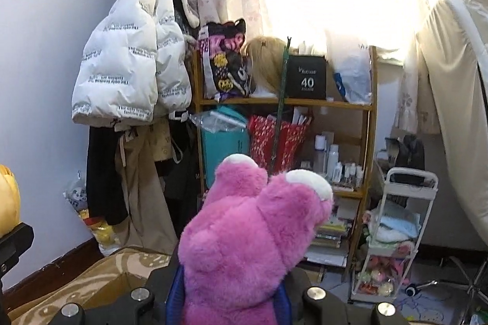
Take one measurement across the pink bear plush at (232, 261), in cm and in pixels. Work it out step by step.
Physical size ≈ 4.0 cm
Endpoints: (179, 243), (282, 279)
Size in pixels = √((282 - 179)² + (279 - 243)²) = 109 px
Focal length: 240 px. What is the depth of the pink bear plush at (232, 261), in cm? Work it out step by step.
Distance = focal length × physical size / size in pixels = 240 × 4.0 / 109 = 8.8 cm
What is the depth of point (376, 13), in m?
0.65
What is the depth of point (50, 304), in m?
0.35
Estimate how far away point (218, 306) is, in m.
0.08
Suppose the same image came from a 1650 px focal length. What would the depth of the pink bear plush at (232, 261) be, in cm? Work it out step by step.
Distance = focal length × physical size / size in pixels = 1650 × 4.0 / 109 = 60.6 cm
